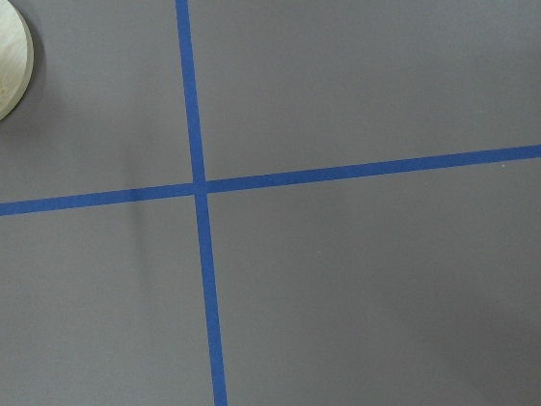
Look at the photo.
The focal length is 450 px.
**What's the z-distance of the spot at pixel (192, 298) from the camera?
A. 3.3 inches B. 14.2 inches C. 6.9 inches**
B. 14.2 inches

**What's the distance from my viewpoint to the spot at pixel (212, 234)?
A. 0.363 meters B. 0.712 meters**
A. 0.363 meters

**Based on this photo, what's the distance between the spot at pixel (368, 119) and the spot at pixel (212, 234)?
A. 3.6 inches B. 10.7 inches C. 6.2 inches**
C. 6.2 inches

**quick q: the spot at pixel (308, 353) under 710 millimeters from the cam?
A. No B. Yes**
B. Yes

